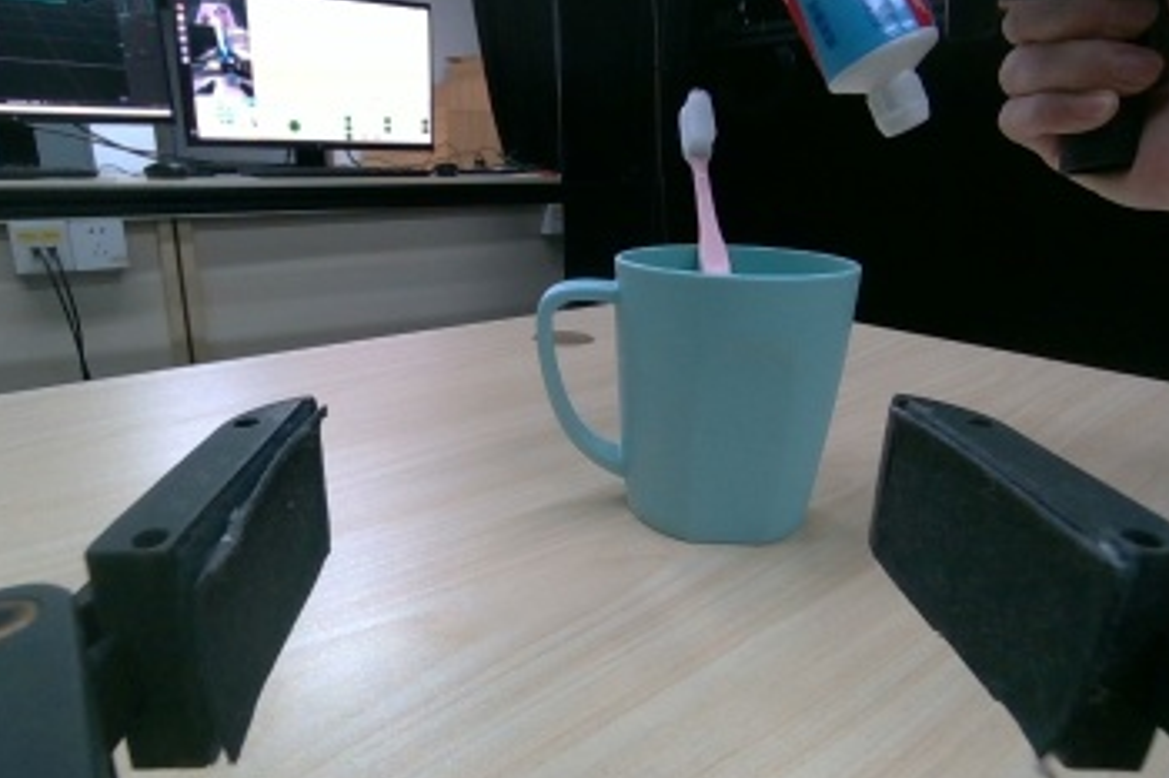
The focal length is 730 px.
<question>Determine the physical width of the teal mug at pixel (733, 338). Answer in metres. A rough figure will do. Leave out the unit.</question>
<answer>0.11</answer>
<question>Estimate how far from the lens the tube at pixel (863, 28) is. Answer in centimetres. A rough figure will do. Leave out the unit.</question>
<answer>24</answer>
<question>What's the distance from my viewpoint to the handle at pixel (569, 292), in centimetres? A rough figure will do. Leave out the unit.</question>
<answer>27</answer>
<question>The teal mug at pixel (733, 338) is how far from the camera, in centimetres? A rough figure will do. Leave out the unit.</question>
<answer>24</answer>
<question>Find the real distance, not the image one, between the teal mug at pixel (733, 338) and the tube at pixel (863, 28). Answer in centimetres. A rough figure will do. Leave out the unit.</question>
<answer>11</answer>
